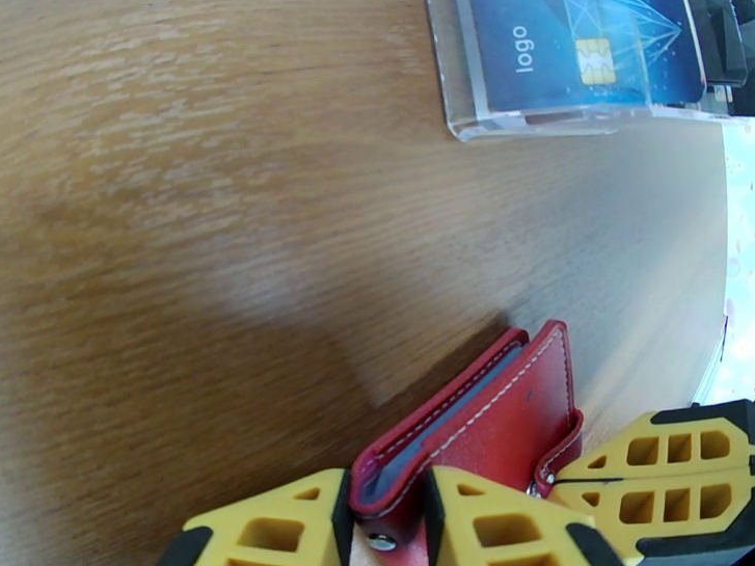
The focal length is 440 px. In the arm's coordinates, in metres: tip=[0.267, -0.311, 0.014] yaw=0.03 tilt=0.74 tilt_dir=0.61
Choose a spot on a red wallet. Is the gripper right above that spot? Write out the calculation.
Red wallet: pixel (507, 422)
Where the gripper would land: (405, 476)
Error right in the picture ≈ 0.029 m
Error up in the picture ≈ 0.007 m
Picture right, in the arm's axes = (cos(yaw), sin(yaw)) = (cos(0.03), sin(0.03)) = (1.000, 0.030)
Picture up, in the arm's axes = (-sin(yaw), cos(yaw)) = (-0.030, 1.000)
Move = error right × picture right + error up × picture up = 0.029 × (1.000, 0.030) + 0.007 × (-0.030, 1.000) = (0.029, 0.008) m
Target = tip + move = (0.267, -0.311) + (0.029, 0.008) = (0.296, -0.303) m
Length of the move = √(0.029² + 0.008²) = 0.030 m
Lined up (within 0.02 m)? 0.030 ≥ 0.02, so no
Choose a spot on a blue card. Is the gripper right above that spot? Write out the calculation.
Blue card: pixel (575, 21)
Where the gripper would land: (405, 476)
Error right in the picture ≈ 0.029 m
Error up in the picture ≈ 0.102 m
Picture right, in the arm's axes = (cos(yaw), sin(yaw)) = (cos(0.03), sin(0.03)) = (1.000, 0.030)
Picture up, in the arm's axes = (-sin(yaw), cos(yaw)) = (-0.030, 1.000)
Move = error right × picture right + error up × picture up = 0.029 × (1.000, 0.030) + 0.102 × (-0.030, 1.000) = (0.026, 0.103) m
Target = tip + move = (0.267, -0.311) + (0.026, 0.103) = (0.293, -0.208) m
Length of the move = √(0.026² + 0.103²) = 0.106 m
Lined up (within 0.02 m)? 0.106 ≥ 0.02, so no
